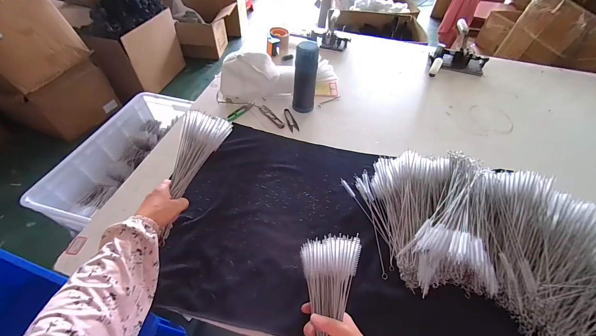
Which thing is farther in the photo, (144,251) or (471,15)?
(471,15)

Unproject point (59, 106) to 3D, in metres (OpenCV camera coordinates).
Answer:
(-1.336, -0.342, 1.427)

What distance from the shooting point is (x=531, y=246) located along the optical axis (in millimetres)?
492

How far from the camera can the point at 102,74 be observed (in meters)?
1.53

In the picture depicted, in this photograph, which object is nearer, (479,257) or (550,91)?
(479,257)

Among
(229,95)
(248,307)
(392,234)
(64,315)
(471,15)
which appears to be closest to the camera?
(64,315)

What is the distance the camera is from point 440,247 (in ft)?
1.48

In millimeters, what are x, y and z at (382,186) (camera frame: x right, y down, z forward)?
(192, 42, 582)

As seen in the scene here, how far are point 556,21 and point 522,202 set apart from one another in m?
1.32

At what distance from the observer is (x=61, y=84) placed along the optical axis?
136.6cm

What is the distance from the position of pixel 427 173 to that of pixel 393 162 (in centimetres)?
7.3

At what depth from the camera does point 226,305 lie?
1.490 ft

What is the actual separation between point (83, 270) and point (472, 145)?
3.073 feet

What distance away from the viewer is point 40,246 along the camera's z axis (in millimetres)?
1252

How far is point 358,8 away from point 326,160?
5.663 feet

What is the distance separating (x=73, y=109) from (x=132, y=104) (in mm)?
723

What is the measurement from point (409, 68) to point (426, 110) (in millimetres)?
266

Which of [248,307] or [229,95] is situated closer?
[248,307]

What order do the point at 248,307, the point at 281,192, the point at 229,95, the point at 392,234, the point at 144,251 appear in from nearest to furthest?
1. the point at 144,251
2. the point at 248,307
3. the point at 392,234
4. the point at 281,192
5. the point at 229,95

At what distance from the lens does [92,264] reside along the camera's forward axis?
0.34 m

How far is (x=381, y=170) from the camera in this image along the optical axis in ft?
1.93

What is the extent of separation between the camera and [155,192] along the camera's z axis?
1.494ft

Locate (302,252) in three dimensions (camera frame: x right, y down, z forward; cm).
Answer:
(0.9, 15.7, 47.9)
